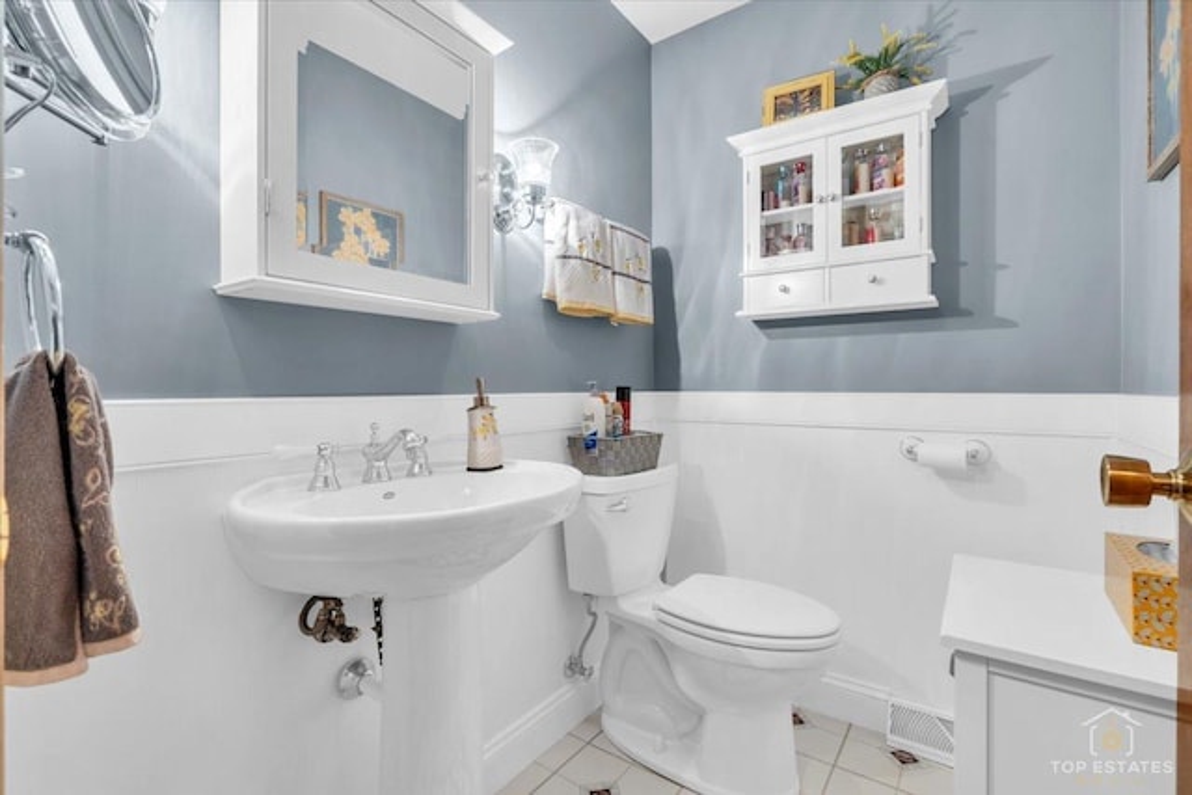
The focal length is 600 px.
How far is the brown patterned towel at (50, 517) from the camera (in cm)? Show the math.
Edges: (44, 351), (42, 684)
True size ≈ 35.3 cm
Size in the image = √((44 − 42)² + (684 − 351)²) = 333 px
Distance from the camera = focal length × true size ÷ size in the image = 600 × 35.3 ÷ 333 = 63.6 cm
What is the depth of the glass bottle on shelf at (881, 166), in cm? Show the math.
Edges: (883, 142), (882, 189)
True size ≈ 14.3 cm
Size in the image = √((883 − 882)² + (189 − 142)²) = 47 px
Distance from the camera = focal length × true size ÷ size in the image = 600 × 14.3 ÷ 47 = 182.6 cm
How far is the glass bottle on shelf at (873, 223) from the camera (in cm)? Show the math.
Edges: (873, 208), (872, 243)
True size ≈ 10.7 cm
Size in the image = √((873 − 872)² + (243 − 208)²) = 35 px
Distance from the camera = focal length × true size ÷ size in the image = 600 × 10.7 ÷ 35 = 183.4 cm
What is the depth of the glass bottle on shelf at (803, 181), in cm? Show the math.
Edges: (803, 158), (804, 204)
True size ≈ 14.8 cm
Size in the image = √((804 − 803)² + (204 − 158)²) = 46 px
Distance from the camera = focal length × true size ÷ size in the image = 600 × 14.8 ÷ 46 = 193.0 cm
